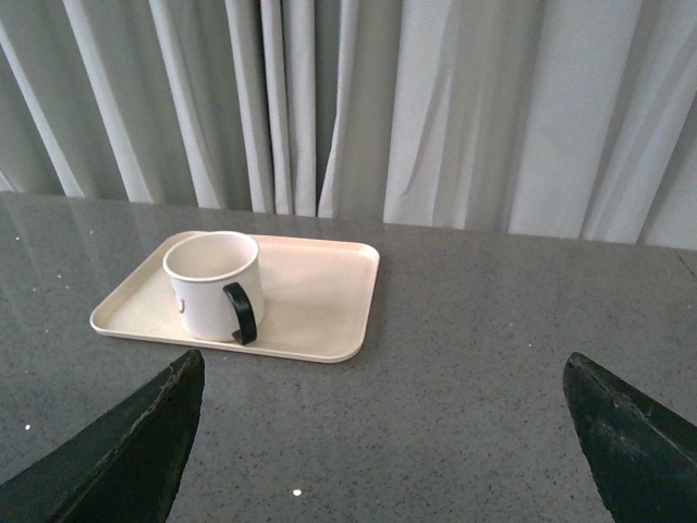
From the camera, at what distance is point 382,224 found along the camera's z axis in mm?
690

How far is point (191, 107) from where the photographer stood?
0.64 m

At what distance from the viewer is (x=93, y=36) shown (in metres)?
0.60

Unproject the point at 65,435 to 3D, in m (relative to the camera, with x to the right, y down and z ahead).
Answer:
(-0.241, 0.143, 0.365)

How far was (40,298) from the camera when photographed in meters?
0.53

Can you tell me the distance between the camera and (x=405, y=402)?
0.39 metres

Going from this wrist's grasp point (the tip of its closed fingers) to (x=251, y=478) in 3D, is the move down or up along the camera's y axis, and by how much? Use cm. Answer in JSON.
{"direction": "down", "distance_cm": 14.0}

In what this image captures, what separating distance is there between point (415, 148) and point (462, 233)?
6.15 inches

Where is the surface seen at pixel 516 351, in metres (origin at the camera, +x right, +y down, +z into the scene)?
(0.173, 0.087, 0.445)

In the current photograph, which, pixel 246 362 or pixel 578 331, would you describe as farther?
pixel 578 331

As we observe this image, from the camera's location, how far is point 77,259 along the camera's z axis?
0.60 m

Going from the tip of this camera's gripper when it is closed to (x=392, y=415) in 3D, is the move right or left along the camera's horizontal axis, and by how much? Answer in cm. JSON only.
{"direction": "right", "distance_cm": 3.0}

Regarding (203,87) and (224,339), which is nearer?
(224,339)

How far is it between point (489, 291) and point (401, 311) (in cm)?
12.0

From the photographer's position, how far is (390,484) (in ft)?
1.07

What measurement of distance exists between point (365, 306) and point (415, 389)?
0.429ft

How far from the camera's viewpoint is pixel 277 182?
68.8 centimetres

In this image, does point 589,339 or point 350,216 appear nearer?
point 589,339

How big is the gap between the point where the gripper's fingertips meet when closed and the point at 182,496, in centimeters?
29.5

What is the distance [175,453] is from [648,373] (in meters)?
0.47

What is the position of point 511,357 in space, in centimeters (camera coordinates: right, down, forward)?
(16.4, 9.2, 43.7)

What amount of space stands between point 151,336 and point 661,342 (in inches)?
21.22

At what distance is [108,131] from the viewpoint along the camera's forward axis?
27.38 inches

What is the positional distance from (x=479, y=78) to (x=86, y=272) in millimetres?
569

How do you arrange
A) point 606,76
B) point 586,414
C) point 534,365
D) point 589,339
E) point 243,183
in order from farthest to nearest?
1. point 243,183
2. point 606,76
3. point 589,339
4. point 534,365
5. point 586,414

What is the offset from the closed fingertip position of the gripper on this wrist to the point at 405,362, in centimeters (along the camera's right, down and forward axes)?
(4.9, 7.3, 33.2)

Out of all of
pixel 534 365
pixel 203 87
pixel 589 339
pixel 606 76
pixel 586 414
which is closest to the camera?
pixel 586 414
